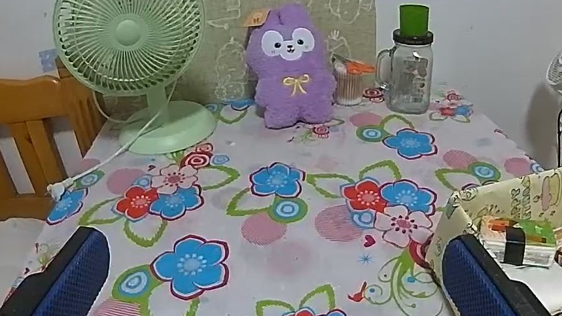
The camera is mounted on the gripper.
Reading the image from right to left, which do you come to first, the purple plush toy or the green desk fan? the purple plush toy
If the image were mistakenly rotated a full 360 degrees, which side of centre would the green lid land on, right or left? right
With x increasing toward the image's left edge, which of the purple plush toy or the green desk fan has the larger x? the green desk fan
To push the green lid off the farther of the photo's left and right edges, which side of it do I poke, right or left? right
